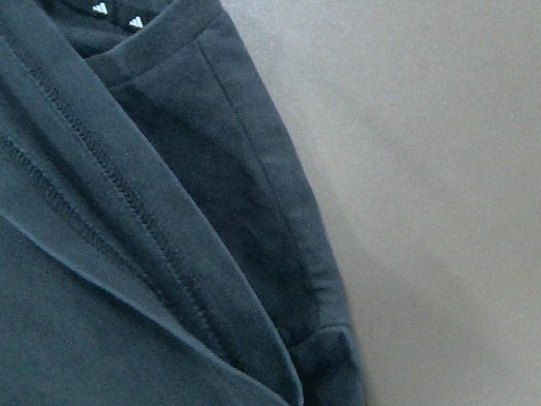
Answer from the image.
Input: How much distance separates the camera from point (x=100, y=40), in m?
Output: 0.204 m
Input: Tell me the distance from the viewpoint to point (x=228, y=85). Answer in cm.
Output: 20.1 cm
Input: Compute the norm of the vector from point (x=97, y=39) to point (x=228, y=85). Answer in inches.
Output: 2.4 in
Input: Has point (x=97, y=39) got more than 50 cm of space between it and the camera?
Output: nope
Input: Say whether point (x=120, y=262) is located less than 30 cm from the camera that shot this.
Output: yep
